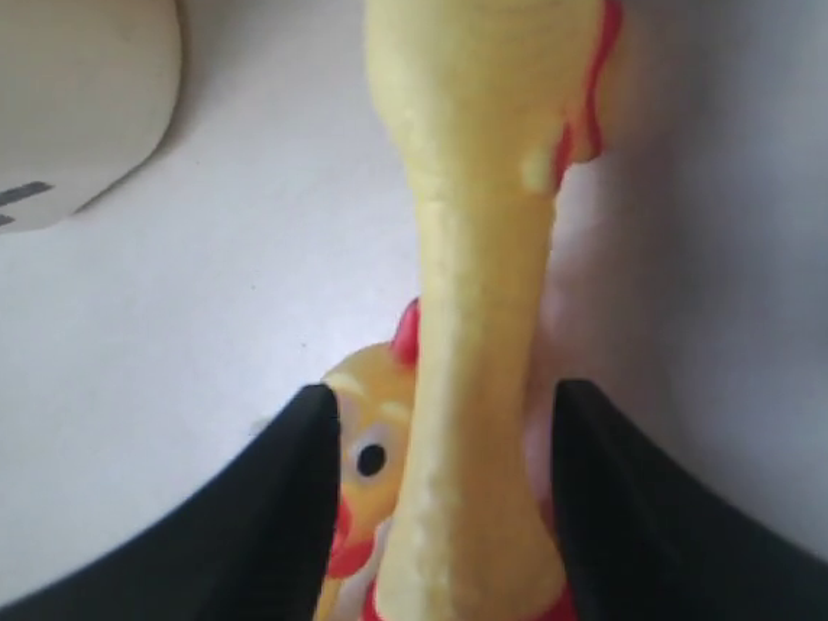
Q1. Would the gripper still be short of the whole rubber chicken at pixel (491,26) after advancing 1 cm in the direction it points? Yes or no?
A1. yes

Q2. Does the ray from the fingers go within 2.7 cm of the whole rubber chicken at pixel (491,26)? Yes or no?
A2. no

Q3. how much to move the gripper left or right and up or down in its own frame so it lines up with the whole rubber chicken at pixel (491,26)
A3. right: 0.8 cm, up: 6.4 cm

